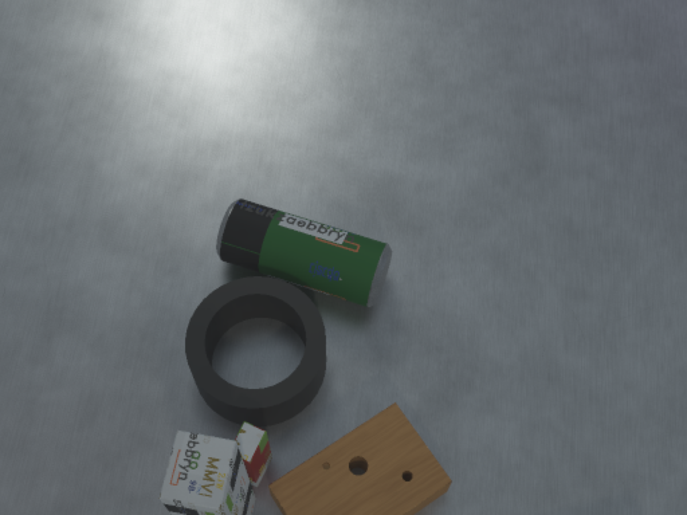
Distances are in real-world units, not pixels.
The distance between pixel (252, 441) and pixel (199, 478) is 10 cm.
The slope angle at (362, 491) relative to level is 0°.
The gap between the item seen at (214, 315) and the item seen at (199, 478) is 5 cm.
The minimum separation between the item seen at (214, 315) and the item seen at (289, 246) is 1 cm.
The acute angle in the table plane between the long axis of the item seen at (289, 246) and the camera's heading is 72°.
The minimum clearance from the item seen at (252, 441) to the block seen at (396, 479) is 1 cm.
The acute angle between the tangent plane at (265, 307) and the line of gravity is 0°.
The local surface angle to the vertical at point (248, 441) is 90°.
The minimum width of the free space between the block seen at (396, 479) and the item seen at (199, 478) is 1 cm.
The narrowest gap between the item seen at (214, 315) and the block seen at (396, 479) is 4 cm.
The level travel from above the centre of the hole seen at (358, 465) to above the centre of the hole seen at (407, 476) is 4 cm.
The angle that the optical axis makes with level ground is 64°.
